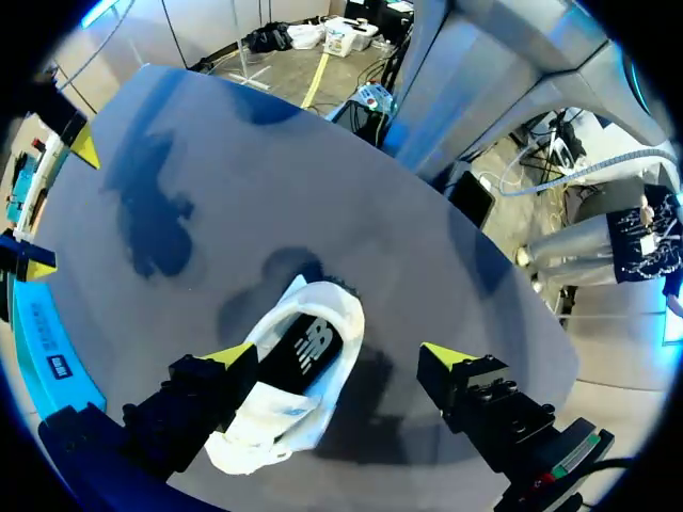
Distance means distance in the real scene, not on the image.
Euclidean distance the point at x=154, y=340 to the point at x=276, y=110: 0.396 m
deeper object, the point at x=276, y=110 vs the point at x=340, y=405: the point at x=276, y=110
nearer to lens (the point at x=488, y=383 / the point at x=208, y=313): the point at x=488, y=383
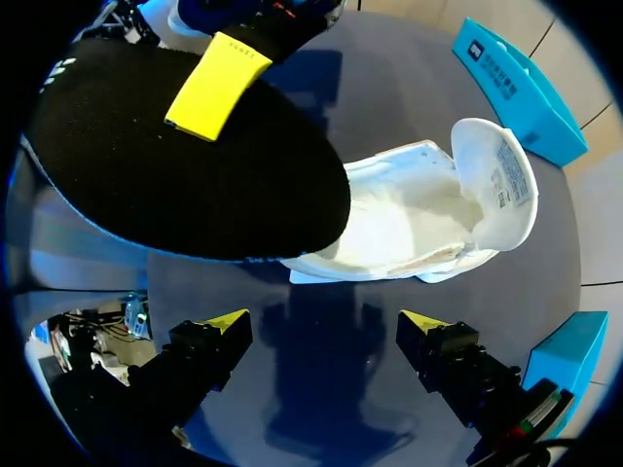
Euclidean distance the point at x=311, y=413 to the point at x=492, y=319: 0.273 m
deeper object, the point at x=454, y=274 vs the point at x=174, y=172: the point at x=454, y=274
nearer to lens (the point at x=492, y=319 / the point at x=453, y=170): the point at x=453, y=170
